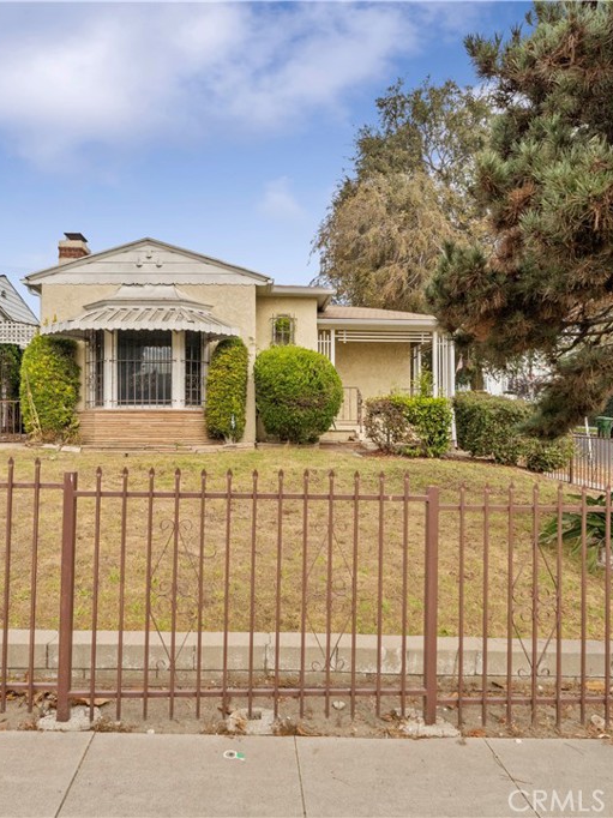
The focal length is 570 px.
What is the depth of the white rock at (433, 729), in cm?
325.6
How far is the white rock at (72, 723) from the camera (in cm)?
324.4
